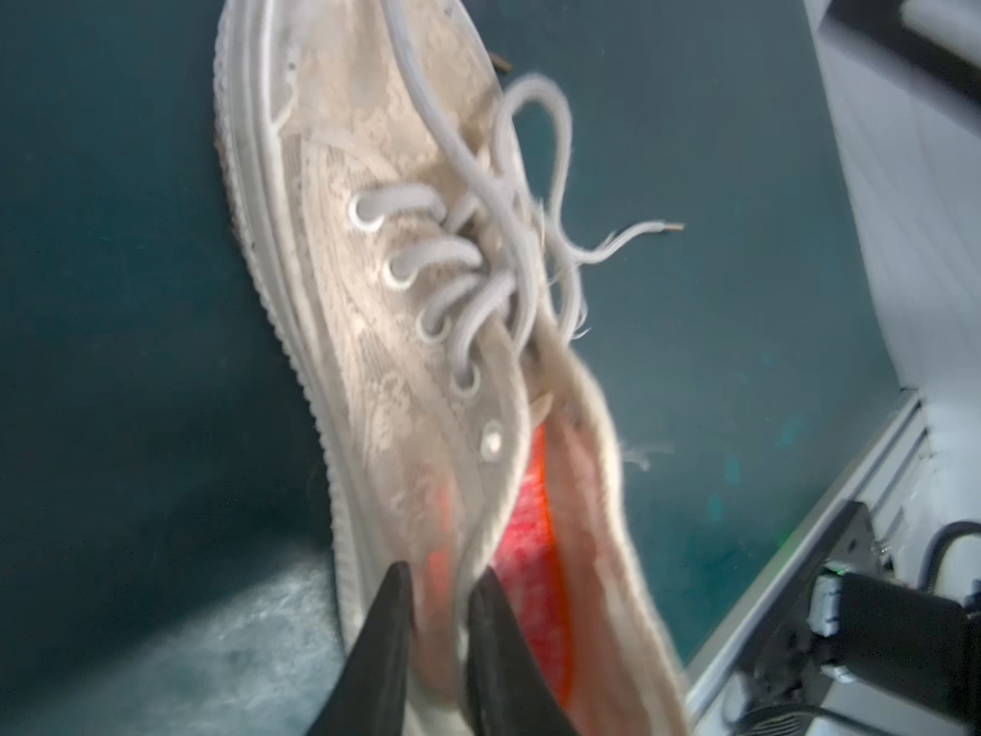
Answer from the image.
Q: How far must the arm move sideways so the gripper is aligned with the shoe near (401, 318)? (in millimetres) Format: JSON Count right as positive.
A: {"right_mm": -11}
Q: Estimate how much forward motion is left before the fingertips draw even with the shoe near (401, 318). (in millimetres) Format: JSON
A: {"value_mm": 39}
